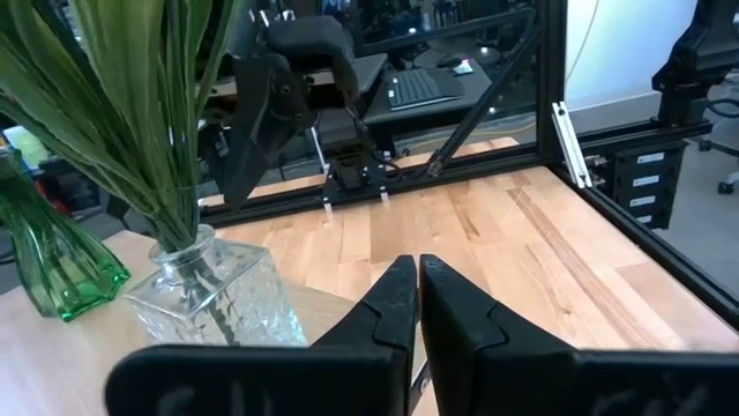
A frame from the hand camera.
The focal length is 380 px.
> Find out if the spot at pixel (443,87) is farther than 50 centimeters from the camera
yep
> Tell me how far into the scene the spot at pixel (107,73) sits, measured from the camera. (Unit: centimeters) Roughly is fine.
about 12 centimeters
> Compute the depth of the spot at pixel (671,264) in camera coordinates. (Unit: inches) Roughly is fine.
about 16 inches
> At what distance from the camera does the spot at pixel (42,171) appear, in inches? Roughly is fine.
about 74 inches
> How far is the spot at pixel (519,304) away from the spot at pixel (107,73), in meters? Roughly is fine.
about 0.42 meters
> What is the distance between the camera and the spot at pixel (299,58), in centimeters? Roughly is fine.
about 21 centimeters
